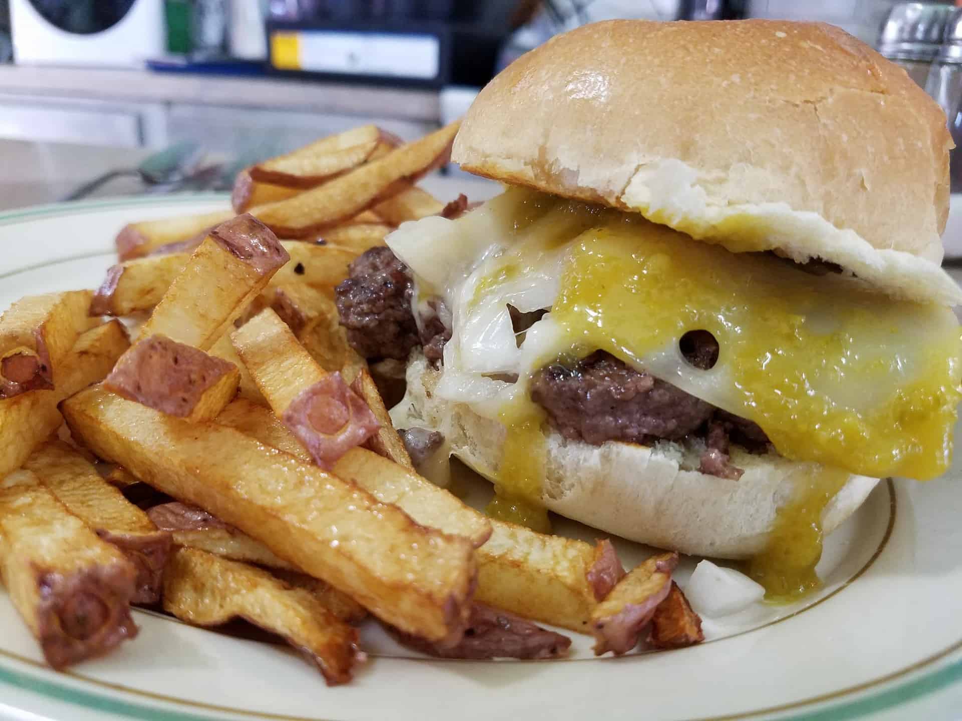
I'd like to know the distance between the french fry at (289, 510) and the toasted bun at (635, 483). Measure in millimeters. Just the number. 76
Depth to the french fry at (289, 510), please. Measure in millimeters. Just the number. 197
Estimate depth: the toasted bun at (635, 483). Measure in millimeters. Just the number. 233
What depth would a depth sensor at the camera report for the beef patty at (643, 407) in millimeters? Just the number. 231
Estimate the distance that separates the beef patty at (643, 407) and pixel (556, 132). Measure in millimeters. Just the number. 61
